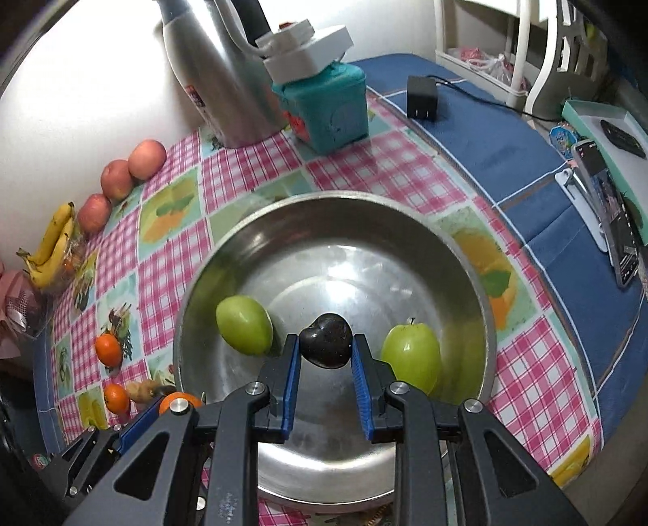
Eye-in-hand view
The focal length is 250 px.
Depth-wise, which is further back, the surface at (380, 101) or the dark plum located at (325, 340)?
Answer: surface at (380, 101)
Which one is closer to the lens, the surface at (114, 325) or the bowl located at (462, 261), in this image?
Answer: bowl located at (462, 261)
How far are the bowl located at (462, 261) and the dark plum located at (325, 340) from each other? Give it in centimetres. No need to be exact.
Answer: 10
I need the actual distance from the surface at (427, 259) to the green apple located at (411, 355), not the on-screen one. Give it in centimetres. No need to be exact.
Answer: 7
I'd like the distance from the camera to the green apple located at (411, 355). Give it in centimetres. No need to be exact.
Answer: 13
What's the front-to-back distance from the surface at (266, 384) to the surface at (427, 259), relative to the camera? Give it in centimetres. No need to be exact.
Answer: 9
